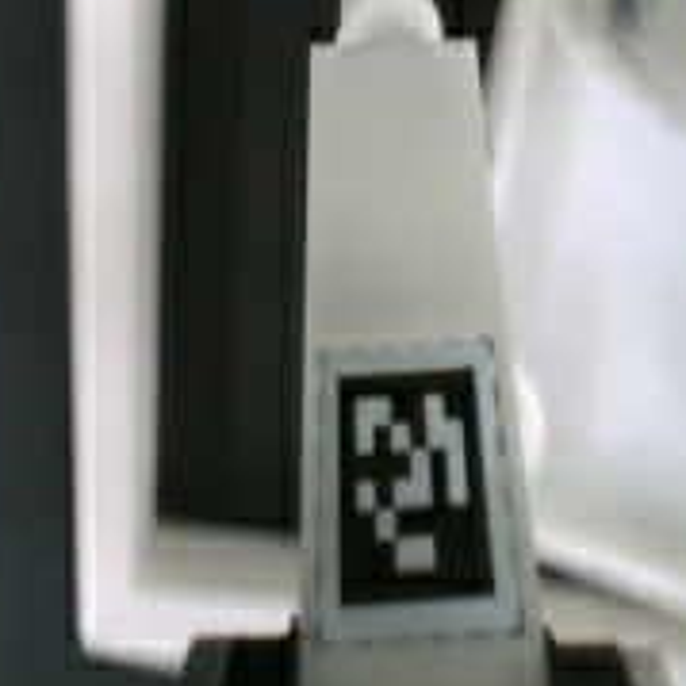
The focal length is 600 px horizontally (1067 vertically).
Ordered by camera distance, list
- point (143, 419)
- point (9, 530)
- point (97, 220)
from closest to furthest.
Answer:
point (97, 220) → point (143, 419) → point (9, 530)

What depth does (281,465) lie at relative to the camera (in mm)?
271

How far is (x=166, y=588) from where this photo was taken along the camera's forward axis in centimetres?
25.0

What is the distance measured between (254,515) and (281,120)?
101mm

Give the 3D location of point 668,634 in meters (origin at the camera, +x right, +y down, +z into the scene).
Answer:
(0.143, 0.072, 0.259)

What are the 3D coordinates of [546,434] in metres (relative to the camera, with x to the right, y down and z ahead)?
(0.089, 0.023, 0.262)

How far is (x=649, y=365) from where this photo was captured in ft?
0.833

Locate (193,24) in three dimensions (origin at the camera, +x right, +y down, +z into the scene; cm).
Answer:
(-5.6, -6.8, 23.5)

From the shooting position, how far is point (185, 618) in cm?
25.1

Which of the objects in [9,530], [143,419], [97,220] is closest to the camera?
[97,220]

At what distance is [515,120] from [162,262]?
145 mm

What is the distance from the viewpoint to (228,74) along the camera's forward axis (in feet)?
0.781

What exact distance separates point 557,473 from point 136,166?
0.189 m

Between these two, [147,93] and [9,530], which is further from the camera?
[9,530]

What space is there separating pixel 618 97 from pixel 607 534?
10.9cm

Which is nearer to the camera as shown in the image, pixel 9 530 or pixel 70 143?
pixel 70 143

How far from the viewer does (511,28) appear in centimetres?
22.8

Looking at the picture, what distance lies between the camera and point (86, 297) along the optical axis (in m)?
0.230

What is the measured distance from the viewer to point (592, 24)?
226mm

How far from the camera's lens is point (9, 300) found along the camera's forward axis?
0.259m

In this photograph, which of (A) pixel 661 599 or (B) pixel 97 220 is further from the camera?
(A) pixel 661 599

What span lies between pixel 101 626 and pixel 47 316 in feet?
0.248

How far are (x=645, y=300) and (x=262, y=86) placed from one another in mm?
165
